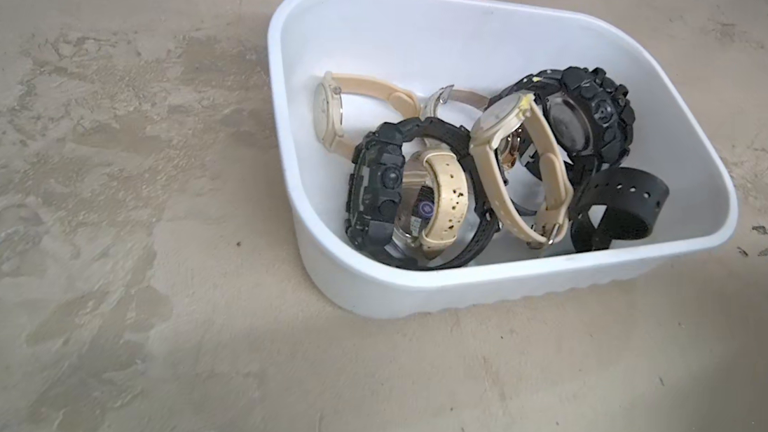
1. To set a sponge in the opposite half of the image from the cream watch at pixel (515, 113), should the robot put it in the left or right half?
left
2. If you covered the half of the photo that doesn't show the cream watch at pixel (515, 113), which half would stay visible, right or left?
right
